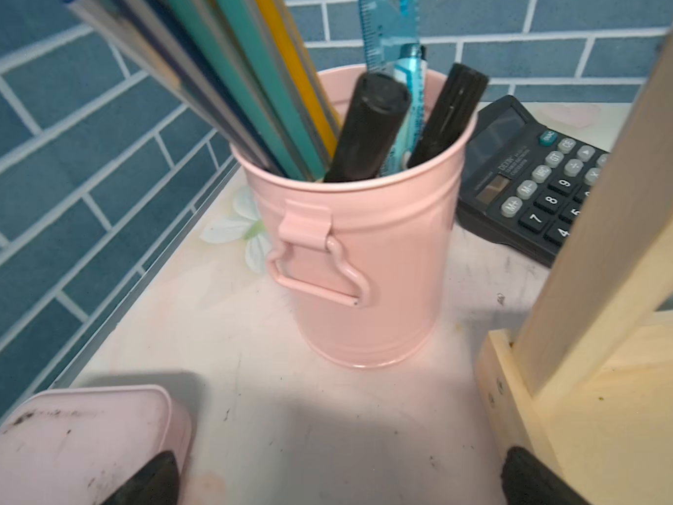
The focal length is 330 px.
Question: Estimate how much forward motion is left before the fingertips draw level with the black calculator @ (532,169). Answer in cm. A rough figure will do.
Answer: 18 centimeters.

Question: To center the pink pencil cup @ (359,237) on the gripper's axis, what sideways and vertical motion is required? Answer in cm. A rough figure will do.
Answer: Right by 1 centimeter, up by 5 centimeters.

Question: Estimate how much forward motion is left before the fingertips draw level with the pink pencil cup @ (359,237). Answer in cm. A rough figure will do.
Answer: 4 centimeters.

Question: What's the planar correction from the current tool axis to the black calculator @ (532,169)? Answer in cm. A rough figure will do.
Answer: Right by 14 centimeters, up by 4 centimeters.

